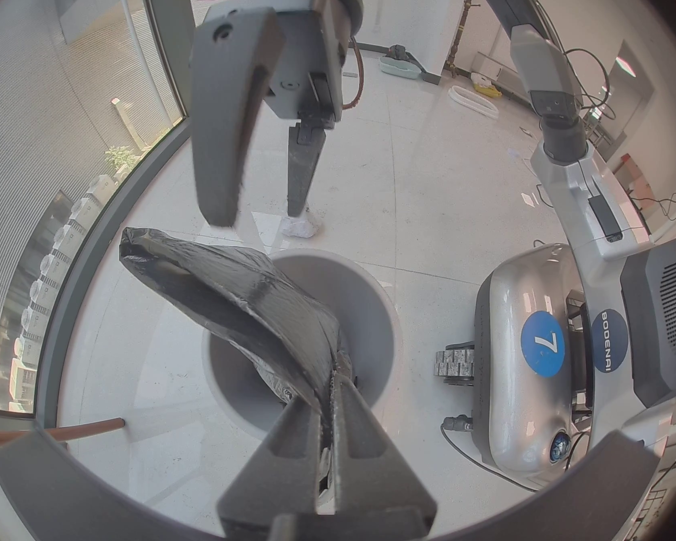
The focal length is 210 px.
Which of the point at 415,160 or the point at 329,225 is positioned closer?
the point at 329,225

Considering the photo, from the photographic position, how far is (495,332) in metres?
0.271

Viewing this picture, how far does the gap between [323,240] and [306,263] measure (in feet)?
0.985

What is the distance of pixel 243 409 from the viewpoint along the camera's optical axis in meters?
0.190

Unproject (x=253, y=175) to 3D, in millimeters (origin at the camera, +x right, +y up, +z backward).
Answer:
(-293, 336, -656)

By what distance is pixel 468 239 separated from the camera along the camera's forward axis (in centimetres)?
62.8

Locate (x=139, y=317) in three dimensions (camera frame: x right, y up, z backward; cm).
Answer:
(-52.7, -12.6, -40.7)

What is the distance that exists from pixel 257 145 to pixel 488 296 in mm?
903

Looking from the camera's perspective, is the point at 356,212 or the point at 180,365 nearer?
the point at 180,365

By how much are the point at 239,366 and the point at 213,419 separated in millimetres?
262

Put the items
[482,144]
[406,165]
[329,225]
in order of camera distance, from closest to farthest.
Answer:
[329,225] < [406,165] < [482,144]

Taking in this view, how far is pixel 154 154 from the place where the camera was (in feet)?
2.050

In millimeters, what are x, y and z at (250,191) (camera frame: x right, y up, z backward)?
(-282, 260, -620)

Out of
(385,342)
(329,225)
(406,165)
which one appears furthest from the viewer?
(406,165)

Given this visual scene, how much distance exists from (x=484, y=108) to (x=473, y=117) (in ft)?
0.985

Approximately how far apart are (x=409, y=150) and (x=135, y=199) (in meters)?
1.136

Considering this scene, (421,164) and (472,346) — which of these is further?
(421,164)

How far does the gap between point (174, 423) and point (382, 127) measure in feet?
4.308

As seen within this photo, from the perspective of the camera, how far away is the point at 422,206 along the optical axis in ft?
2.177

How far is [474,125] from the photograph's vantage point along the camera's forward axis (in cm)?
108.1

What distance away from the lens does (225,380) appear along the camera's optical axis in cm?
20.2

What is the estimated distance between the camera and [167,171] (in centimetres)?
64.7

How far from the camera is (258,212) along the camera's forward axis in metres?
0.585
